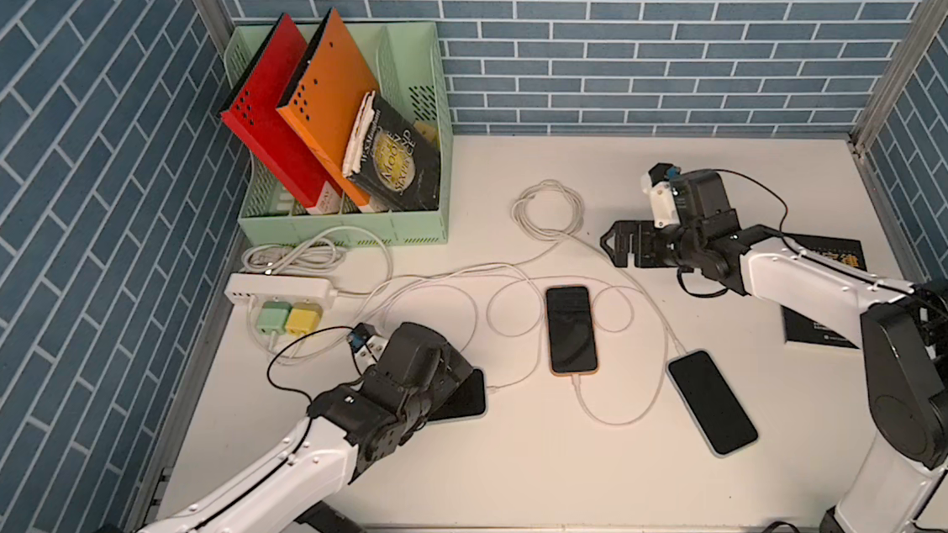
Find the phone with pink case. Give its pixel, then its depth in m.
(570, 313), 0.966 m
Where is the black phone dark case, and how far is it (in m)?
(700, 384), 0.907 m
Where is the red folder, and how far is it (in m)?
(251, 109), 0.875 m
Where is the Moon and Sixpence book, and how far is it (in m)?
(391, 160), 0.995 m
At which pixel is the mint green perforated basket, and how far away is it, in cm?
(402, 63), 107.4 cm
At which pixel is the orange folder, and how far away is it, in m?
(318, 102), 0.889 m
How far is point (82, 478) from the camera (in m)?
0.75
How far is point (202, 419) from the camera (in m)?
0.88
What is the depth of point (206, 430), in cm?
86.7
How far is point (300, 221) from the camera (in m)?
1.01
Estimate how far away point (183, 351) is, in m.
0.97
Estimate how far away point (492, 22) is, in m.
1.06
